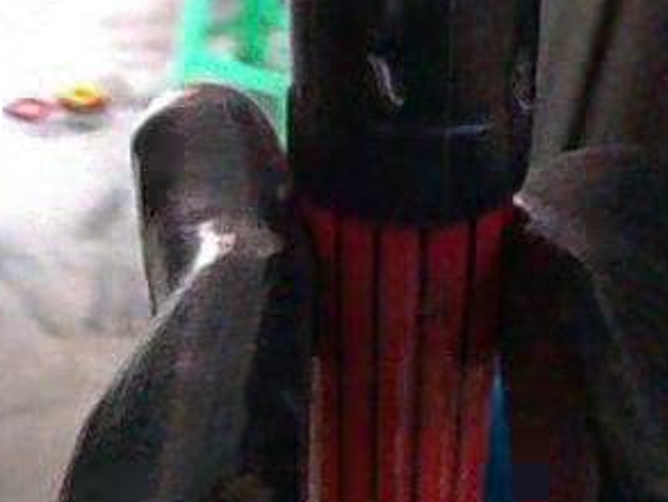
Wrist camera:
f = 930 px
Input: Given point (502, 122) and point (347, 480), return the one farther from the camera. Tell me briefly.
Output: Point (347, 480), it's more distant.
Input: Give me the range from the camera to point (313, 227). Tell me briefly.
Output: The camera is 9.0 cm from point (313, 227).
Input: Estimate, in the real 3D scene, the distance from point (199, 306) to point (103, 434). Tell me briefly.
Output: Close to 1.3 cm.
